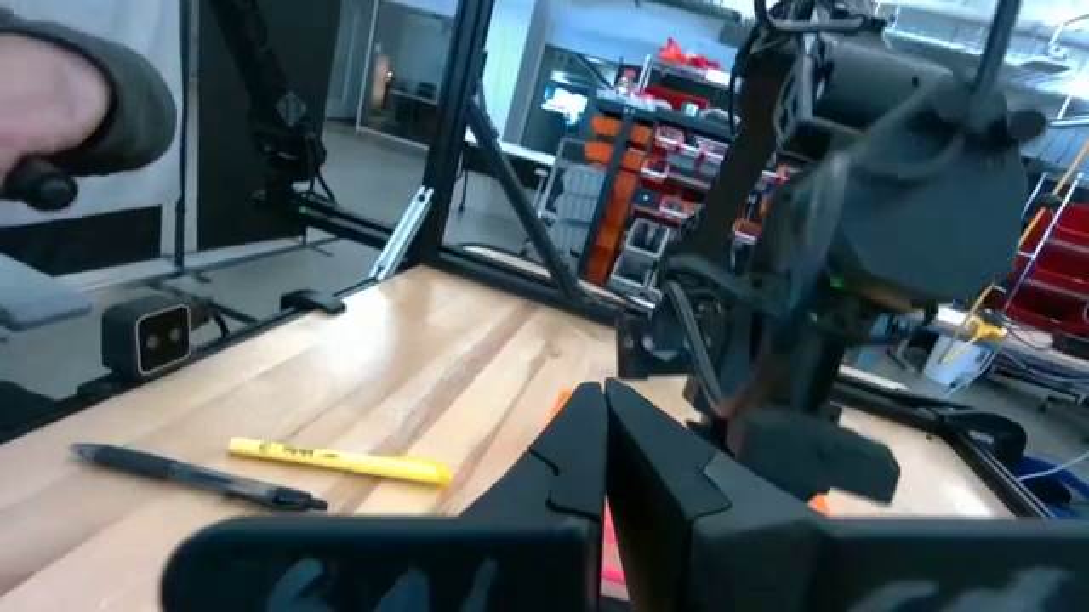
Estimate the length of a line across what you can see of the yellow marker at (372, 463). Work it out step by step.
Physical span: about 13.8 cm
Edge pixels: (229, 442), (450, 475)
Span in pixels = sqrt((450 - 229)^2 + (475 - 442)^2) = 223 px
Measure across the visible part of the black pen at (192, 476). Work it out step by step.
Physical span: about 14.6 cm
Edge pixels: (72, 447), (324, 508)
Span in pixels = sqrt((324 - 72)^2 + (508 - 447)^2) = 259 px
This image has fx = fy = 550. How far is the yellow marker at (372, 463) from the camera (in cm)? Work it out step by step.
Distance = focal length * physical span / span in pixels = 550 * 13.8 / 223 = 34.0 cm
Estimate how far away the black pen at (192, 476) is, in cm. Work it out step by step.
Distance = focal length * physical span / span in pixels = 550 * 14.6 / 259 = 31.0 cm
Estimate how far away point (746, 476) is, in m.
0.067
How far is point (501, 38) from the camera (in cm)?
467.3
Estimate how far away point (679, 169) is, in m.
2.484
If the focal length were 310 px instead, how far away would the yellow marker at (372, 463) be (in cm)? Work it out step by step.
Distance = focal length * physical span / span in pixels = 310 * 13.8 / 223 = 19.2 cm
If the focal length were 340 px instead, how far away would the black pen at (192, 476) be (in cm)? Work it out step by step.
Distance = focal length * physical span / span in pixels = 340 * 14.6 / 259 = 19.2 cm
